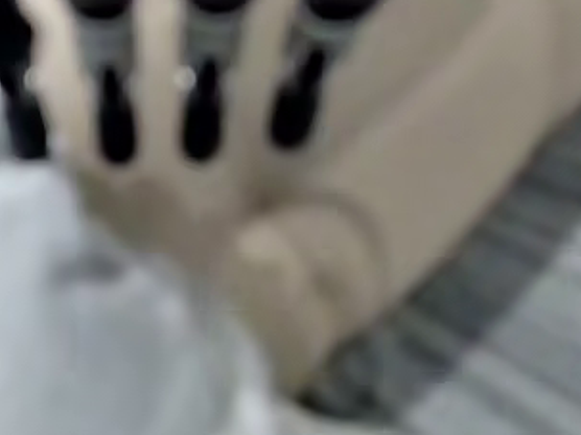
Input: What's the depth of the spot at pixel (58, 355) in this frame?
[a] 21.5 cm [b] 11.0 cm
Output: b
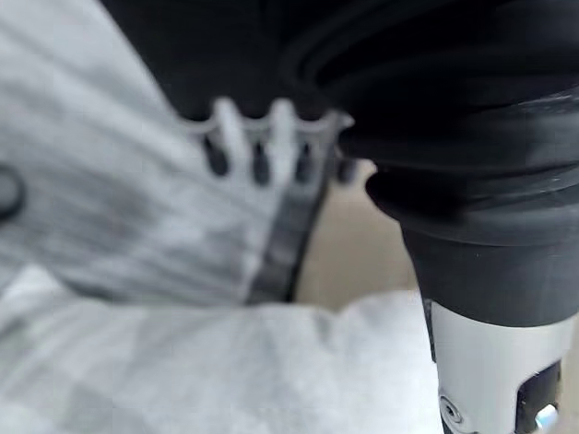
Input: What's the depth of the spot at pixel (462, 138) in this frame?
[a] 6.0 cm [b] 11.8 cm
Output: a
